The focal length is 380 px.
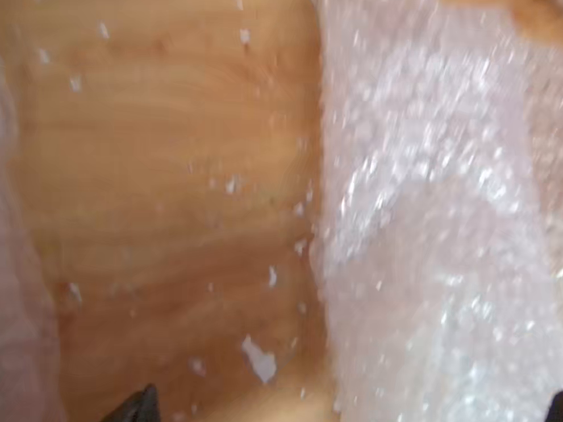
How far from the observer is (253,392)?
16.9cm

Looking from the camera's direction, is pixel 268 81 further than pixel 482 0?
No

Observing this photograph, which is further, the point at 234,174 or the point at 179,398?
the point at 234,174

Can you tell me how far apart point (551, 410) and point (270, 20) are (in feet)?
0.655

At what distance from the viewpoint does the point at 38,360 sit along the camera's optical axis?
0.167m

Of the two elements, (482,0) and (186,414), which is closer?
(186,414)

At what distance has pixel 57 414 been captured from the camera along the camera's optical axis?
0.538 feet

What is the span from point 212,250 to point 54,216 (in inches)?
2.48

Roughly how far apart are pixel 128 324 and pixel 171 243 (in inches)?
1.33

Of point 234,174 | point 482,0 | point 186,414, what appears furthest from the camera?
point 482,0

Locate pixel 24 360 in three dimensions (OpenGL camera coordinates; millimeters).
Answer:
(-93, -52, -167)

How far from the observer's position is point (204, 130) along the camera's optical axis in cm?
19.1

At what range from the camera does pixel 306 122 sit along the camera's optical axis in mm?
195

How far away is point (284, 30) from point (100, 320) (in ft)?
0.504

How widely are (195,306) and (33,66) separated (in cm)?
12.2

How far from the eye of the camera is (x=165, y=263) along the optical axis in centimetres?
17.8

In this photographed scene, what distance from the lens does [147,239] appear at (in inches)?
7.05

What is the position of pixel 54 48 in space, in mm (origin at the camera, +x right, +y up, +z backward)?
(-99, 69, -194)

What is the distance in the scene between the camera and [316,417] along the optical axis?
168 mm

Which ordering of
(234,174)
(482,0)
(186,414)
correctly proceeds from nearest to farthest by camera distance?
(186,414) → (234,174) → (482,0)

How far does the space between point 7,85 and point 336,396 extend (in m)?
0.190

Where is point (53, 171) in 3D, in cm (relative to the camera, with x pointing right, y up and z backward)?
(-9.2, 1.6, -18.3)

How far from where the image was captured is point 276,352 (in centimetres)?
17.3
